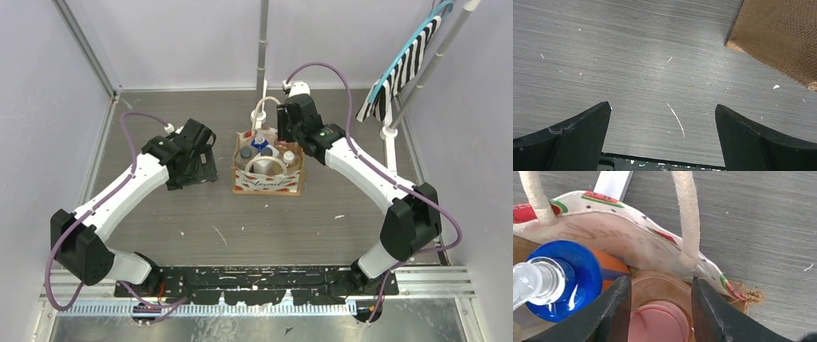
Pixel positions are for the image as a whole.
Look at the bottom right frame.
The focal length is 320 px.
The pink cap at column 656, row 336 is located 1.6 inches from the end effector's fingertips.
